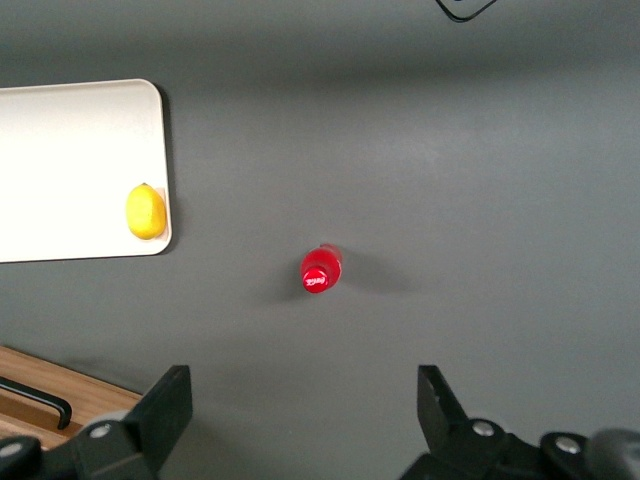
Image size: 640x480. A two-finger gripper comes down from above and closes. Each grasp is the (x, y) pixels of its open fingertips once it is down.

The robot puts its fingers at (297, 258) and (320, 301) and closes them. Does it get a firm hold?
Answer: Yes

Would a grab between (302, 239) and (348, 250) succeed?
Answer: No

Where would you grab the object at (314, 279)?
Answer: [[295, 265], [341, 277]]

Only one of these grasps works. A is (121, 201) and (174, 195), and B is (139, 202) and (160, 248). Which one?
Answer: A

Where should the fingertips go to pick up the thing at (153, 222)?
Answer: [[148, 241], [150, 183]]

